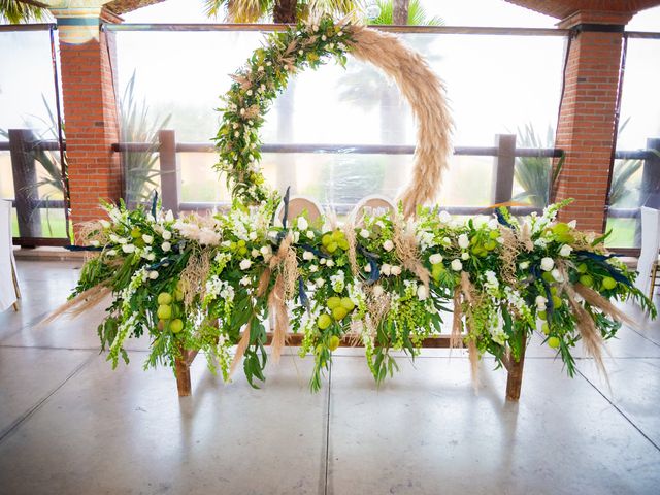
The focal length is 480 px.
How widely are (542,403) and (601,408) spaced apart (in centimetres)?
27

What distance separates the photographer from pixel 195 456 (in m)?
2.02

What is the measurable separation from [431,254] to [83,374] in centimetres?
212

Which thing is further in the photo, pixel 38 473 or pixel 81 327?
pixel 81 327

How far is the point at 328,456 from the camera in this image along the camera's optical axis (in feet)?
6.64

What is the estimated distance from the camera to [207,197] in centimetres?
582

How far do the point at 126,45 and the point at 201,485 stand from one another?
516cm

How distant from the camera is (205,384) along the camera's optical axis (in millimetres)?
2635

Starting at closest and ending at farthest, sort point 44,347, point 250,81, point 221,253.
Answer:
point 221,253, point 44,347, point 250,81

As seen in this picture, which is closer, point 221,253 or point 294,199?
point 221,253

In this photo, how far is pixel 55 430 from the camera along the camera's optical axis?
2.19m

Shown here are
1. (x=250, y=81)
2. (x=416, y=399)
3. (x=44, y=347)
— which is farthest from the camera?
(x=250, y=81)

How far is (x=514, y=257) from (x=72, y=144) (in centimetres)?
518

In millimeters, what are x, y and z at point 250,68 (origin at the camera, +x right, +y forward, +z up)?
(-659, 3963, 1476)

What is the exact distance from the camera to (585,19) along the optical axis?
5.02m

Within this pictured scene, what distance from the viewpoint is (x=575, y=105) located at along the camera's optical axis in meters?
5.20

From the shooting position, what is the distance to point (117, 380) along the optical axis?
8.76 ft

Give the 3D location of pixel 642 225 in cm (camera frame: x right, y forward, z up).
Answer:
(257, 395, 18)

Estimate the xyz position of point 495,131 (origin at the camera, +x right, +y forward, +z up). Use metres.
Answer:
(1.92, 5.57, 1.34)

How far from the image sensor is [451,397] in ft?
8.25

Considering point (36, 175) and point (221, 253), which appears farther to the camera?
point (36, 175)

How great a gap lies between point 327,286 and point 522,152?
14.8ft

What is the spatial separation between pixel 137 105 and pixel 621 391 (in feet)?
17.8
